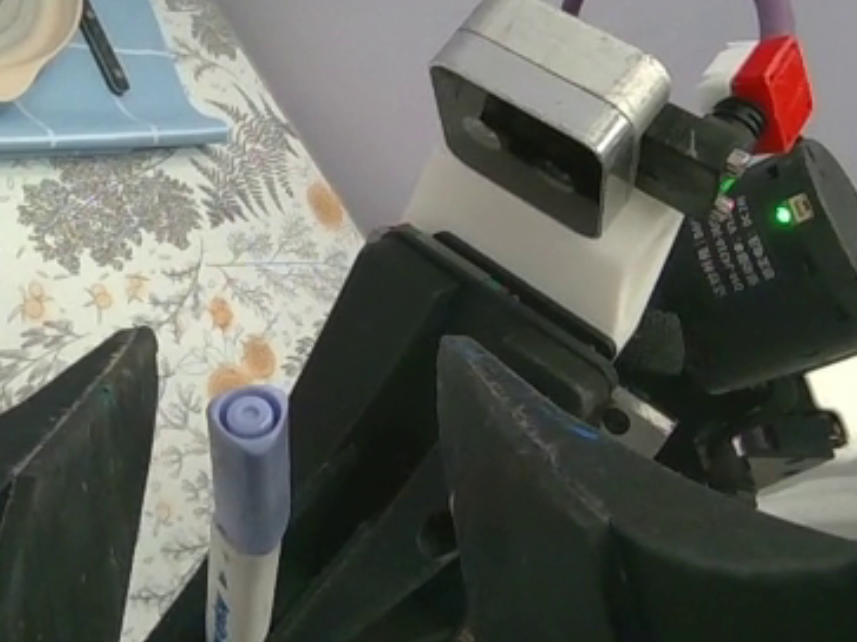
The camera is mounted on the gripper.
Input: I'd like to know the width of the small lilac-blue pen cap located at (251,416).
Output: About 1.1 cm.
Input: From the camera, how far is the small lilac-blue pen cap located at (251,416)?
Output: It's 13.6 cm away.
